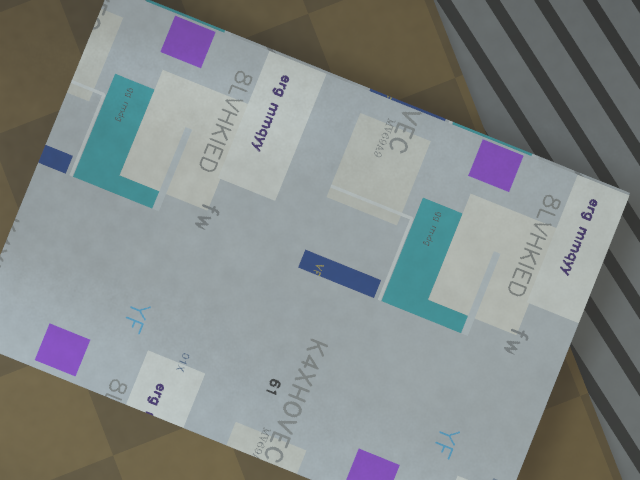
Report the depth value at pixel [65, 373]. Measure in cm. Estimated at 44.4 cm.
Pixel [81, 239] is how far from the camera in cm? Somewhere near 44.5 cm.
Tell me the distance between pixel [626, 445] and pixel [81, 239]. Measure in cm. Somewhere around 20.0 cm.
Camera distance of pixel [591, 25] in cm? It's about 47.5 cm away.
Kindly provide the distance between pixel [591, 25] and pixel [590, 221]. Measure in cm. I'd say 7.6 cm.
